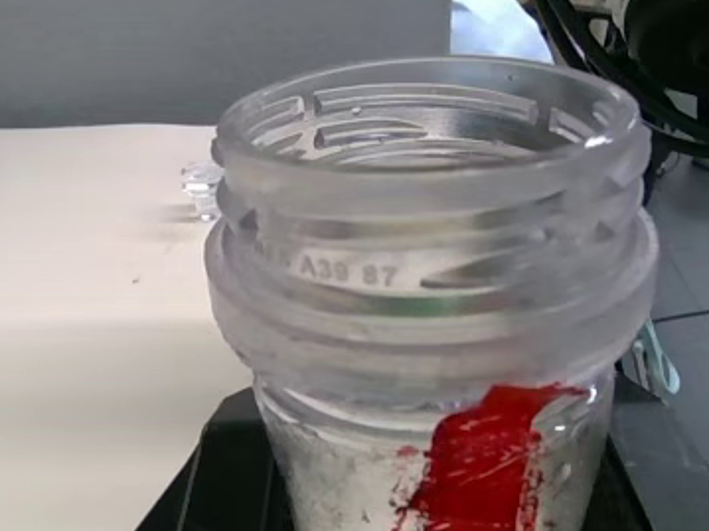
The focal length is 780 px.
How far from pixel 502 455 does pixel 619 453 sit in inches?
0.53

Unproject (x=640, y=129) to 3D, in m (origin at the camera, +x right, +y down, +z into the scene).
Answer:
(0.022, -0.011, 0.062)

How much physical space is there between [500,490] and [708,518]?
0.054 feet

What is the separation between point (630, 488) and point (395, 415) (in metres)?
0.02

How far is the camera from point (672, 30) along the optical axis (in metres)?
0.26

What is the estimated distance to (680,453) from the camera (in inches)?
2.64

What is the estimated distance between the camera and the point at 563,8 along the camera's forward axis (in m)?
0.26

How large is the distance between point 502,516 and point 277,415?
0.80 inches

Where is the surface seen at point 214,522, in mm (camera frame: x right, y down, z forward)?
(-12, 21, 63)

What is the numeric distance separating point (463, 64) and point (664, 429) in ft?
0.13

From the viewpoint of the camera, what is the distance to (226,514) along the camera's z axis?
2.50 inches

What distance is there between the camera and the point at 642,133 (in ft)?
0.20

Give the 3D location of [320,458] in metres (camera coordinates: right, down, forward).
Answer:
(-0.003, 0.016, 0.064)

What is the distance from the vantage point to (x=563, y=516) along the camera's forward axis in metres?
0.07

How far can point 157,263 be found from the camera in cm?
43.8

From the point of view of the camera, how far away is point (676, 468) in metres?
0.07

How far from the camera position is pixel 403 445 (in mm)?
60
